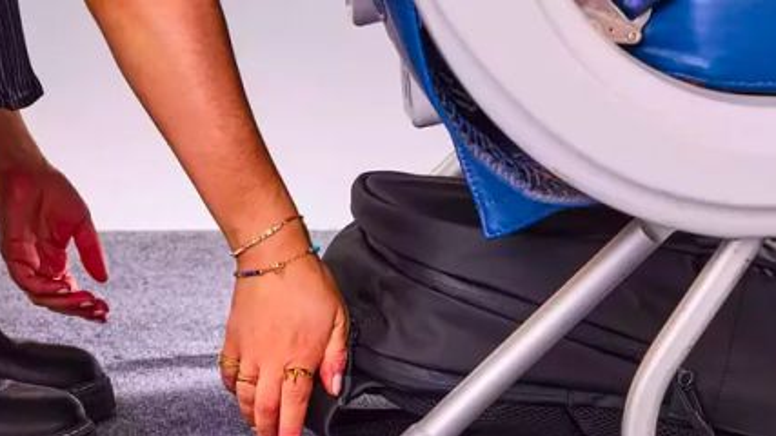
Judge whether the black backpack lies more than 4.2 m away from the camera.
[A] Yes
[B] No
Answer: B
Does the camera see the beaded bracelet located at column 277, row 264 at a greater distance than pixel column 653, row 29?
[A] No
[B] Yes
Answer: B
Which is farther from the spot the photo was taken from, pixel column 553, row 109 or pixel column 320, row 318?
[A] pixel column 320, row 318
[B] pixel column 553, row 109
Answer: A
